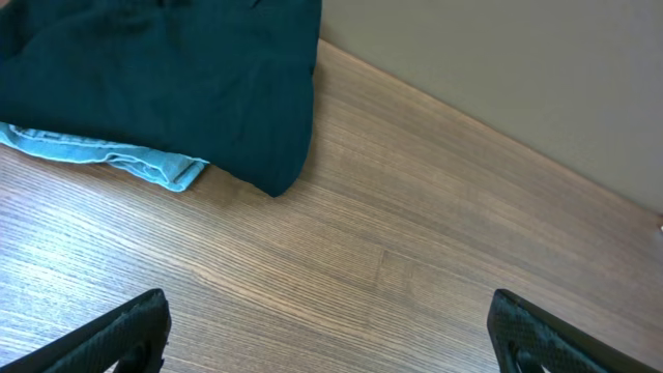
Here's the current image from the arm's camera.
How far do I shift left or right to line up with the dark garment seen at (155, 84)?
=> Left by 5.7 in
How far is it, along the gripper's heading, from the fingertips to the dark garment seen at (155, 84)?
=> 8.4 in
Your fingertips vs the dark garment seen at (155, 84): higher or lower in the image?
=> Lower
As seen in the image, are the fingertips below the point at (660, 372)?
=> No
